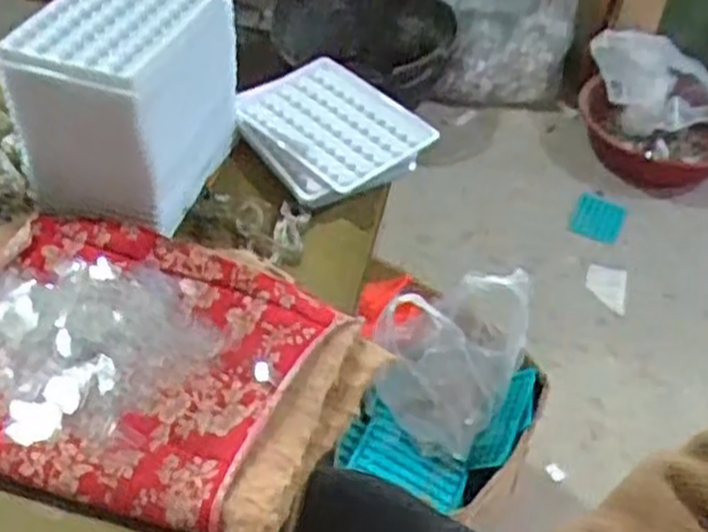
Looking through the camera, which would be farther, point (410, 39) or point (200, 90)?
point (410, 39)

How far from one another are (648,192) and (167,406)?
1461 millimetres

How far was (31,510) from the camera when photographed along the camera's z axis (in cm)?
40.1

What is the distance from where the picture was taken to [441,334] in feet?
2.94

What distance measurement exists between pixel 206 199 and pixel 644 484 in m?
0.33

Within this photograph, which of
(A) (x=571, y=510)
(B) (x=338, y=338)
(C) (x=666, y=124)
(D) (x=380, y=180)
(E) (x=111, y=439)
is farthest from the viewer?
(C) (x=666, y=124)

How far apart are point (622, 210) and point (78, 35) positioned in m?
1.38

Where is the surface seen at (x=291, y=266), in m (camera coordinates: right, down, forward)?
(-0.040, 0.000, 0.539)

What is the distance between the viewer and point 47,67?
46.9 cm

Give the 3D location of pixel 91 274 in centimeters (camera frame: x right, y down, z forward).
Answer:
(-15.0, 0.5, 48.6)

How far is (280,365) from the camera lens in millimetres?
452

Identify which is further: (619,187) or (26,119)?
(619,187)

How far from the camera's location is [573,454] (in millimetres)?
1265

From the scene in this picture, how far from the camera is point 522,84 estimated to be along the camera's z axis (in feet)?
6.42

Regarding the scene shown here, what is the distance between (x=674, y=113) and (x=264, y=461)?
4.751 feet

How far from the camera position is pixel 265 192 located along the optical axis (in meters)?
0.57

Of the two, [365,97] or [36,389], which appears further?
[365,97]

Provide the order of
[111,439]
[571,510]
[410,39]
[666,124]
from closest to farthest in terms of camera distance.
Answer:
[111,439] → [571,510] → [666,124] → [410,39]

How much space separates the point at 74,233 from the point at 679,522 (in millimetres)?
365

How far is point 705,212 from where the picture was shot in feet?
5.60

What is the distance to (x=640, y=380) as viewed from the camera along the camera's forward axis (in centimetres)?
139.1

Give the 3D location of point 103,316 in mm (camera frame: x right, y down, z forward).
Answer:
(-136, 27, 463)

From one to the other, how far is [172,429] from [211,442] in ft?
0.07
